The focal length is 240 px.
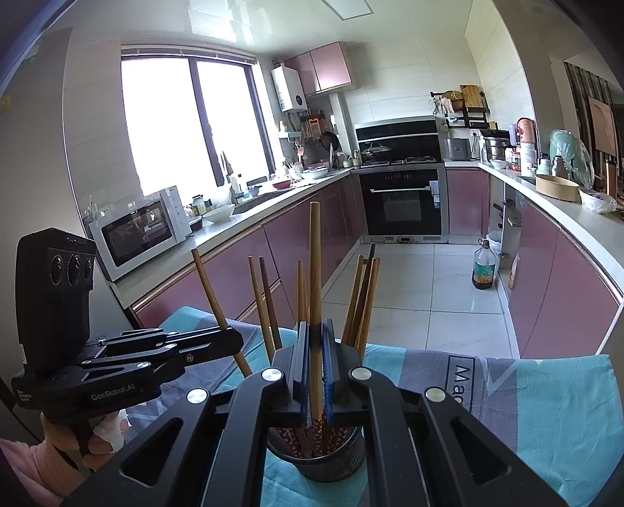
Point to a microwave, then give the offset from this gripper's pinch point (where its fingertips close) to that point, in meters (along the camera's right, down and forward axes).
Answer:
(140,230), offset (-0.640, -0.183, 0.580)

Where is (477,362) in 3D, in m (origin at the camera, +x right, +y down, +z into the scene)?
(0.206, 0.116, 0.235)

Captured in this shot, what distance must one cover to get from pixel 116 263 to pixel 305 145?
2.079 metres

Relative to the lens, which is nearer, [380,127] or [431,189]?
[431,189]

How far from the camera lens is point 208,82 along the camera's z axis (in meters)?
1.314

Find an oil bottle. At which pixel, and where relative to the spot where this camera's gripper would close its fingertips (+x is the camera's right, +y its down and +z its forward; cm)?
[484,268], offset (109.0, -4.6, 112.5)

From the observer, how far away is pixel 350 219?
210.4cm

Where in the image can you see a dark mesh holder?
(317, 461)

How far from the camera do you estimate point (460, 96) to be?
59.18 inches

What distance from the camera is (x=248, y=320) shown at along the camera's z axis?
997 mm

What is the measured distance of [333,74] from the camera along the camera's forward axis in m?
1.770

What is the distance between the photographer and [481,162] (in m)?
1.419

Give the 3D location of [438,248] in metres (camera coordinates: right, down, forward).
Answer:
(1.112, -0.193, 1.922)

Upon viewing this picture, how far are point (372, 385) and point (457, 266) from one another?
1.900 metres

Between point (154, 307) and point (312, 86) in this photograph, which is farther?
point (312, 86)

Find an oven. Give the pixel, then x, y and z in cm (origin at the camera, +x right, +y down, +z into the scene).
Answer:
[403, 203], at (79.9, -59.4, 196.7)

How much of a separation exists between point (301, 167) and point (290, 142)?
307mm

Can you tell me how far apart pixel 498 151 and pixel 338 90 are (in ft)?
5.483

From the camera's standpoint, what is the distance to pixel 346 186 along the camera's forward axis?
2.015 metres

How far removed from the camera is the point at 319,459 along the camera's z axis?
0.127 m

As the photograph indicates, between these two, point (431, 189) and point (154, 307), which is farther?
point (431, 189)
